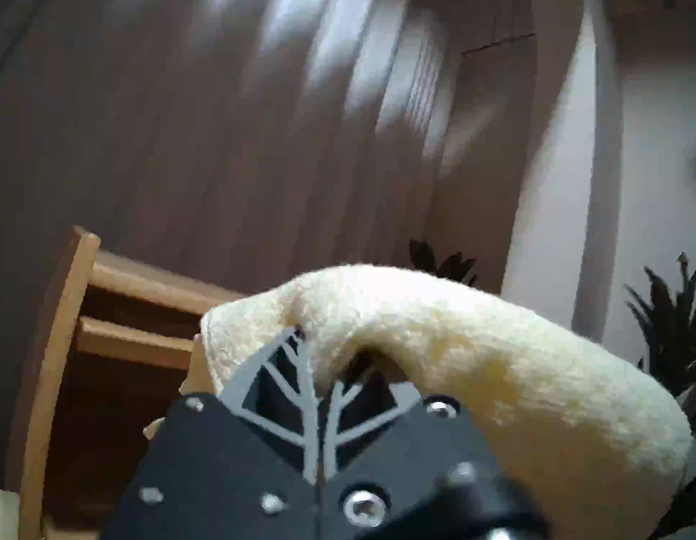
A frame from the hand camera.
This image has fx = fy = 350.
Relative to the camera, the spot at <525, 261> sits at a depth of 1.06 metres.
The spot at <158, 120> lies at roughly 0.98 metres from the camera.
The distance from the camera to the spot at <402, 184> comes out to 1.83 metres.
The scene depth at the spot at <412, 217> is 1.94 metres.
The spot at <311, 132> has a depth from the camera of 1.39 metres.
